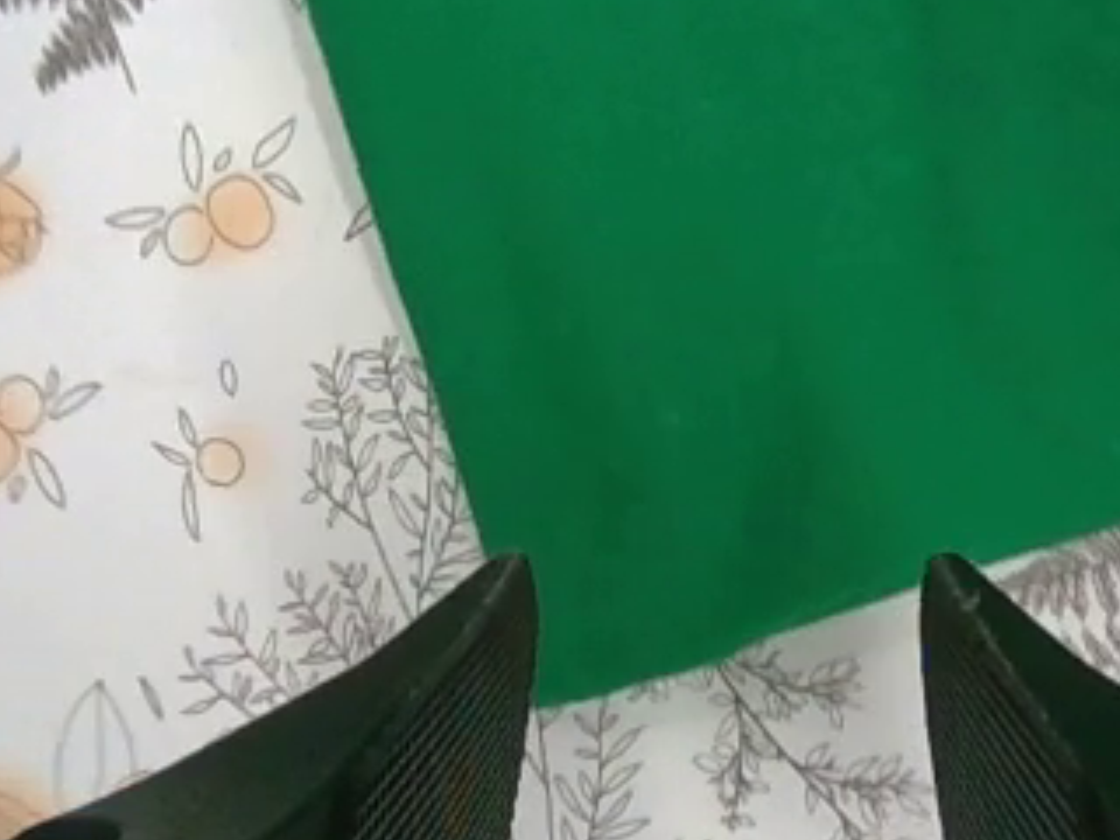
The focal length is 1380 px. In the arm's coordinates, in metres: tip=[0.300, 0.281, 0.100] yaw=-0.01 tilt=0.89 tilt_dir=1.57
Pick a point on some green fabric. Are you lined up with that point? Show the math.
Green fabric: pixel (995, 50)
Spot straight below the gripper: (731, 539)
Offset right in the image ≈ 0.040 m
Offset up in the image ≈ 0.075 m
Image right, in the arm's axes = (cos(yaw), sin(yaw)) = (cos(-0.01), sin(-0.01)) = (1.000, -0.010)
Image up, in the arm's axes = (-sin(yaw), cos(yaw)) = (0.010, 1.000)
Move = offset right · image right + offset up · image up = 0.040 · (1.000, -0.010) + 0.075 · (0.010, 1.000) = (0.041, 0.075) m
Goal = tip + move = (0.300, 0.281) + (0.041, 0.075) = (0.341, 0.356) m
Distance to move = √(0.041² + 0.075²) = 0.085 m
Lined up (within 0.02 m)? 0.085 ≥ 0.02, so no
